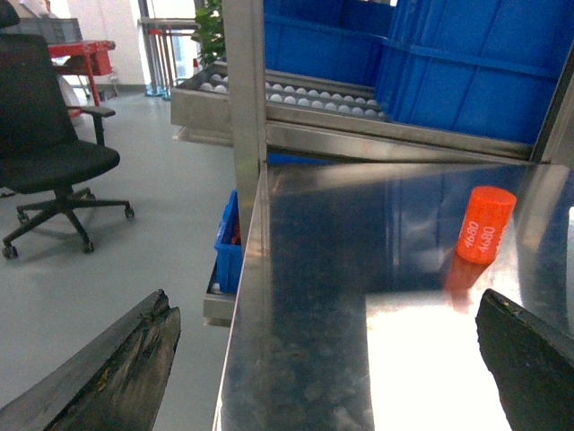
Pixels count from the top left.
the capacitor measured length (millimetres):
93
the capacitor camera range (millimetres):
408
